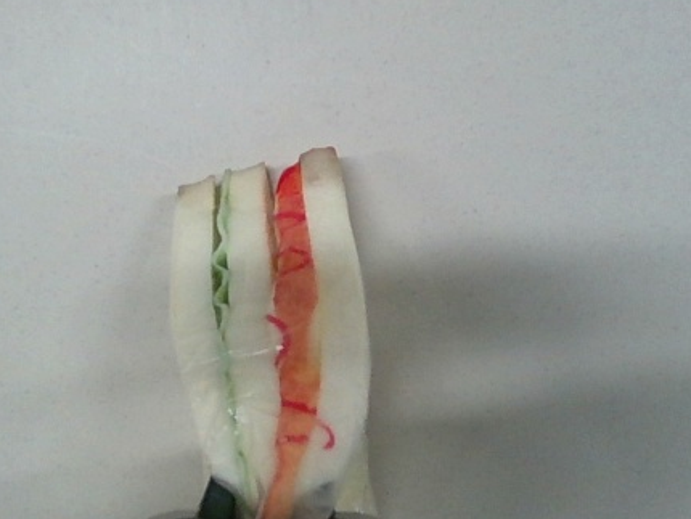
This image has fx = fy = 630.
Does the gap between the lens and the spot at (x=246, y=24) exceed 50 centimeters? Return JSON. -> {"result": false}
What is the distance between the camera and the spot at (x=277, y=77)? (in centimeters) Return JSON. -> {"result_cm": 19.4}
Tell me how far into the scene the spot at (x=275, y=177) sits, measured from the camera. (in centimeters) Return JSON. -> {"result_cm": 19.6}
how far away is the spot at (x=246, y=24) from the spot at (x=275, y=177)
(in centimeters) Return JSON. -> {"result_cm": 4.7}
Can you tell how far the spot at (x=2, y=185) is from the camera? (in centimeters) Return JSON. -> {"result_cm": 19.2}
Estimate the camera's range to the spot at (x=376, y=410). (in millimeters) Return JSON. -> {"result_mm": 208}
